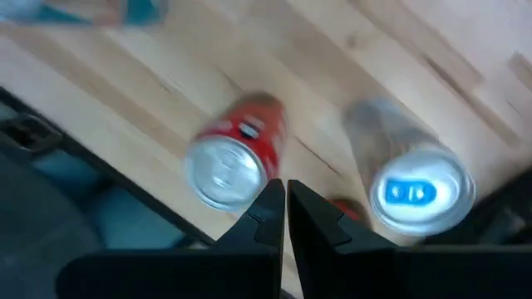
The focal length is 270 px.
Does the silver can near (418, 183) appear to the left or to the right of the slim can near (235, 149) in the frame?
right
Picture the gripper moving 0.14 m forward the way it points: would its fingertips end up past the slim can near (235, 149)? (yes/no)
yes
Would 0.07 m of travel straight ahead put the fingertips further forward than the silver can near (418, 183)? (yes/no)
yes
